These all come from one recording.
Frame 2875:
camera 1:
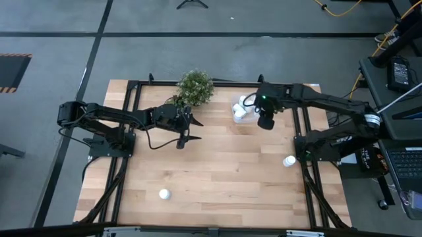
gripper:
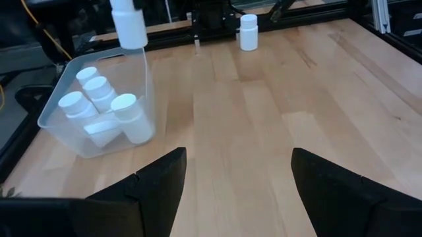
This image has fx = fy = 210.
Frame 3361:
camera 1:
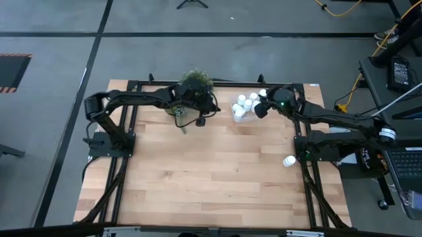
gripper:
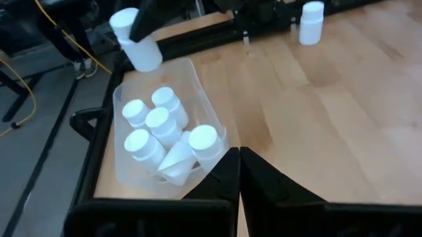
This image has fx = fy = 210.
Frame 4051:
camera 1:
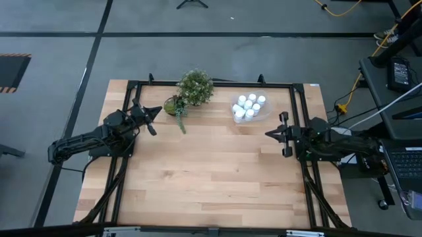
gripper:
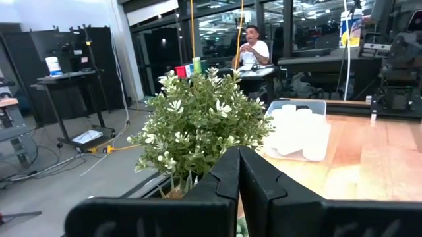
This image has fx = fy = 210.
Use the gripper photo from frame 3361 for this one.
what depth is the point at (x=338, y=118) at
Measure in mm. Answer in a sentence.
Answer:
The depth is 314 mm.
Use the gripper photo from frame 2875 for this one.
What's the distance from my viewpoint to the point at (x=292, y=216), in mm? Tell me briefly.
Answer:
Roughly 228 mm from the viewpoint.
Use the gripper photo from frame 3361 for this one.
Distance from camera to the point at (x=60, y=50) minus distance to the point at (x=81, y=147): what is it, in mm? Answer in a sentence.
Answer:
The point at (x=60, y=50) is farther by 343 mm.
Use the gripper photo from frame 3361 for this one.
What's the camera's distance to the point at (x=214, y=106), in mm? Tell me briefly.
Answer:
Looks like 389 mm.
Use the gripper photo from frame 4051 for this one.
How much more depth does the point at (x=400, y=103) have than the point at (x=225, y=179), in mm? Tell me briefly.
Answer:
by 511 mm
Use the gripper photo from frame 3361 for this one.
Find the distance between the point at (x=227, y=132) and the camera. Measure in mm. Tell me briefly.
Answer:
Somewhere near 347 mm.
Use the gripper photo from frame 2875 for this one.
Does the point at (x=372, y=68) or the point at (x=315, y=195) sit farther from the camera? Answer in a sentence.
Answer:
I'd go with the point at (x=372, y=68).
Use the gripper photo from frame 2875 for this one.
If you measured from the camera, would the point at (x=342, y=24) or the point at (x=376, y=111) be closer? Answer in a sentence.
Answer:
The point at (x=376, y=111) is closest.
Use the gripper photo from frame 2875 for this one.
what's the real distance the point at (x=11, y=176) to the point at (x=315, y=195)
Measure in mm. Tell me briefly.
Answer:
About 424 mm, straight-line.
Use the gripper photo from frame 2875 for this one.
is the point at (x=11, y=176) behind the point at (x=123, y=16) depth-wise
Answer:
Yes
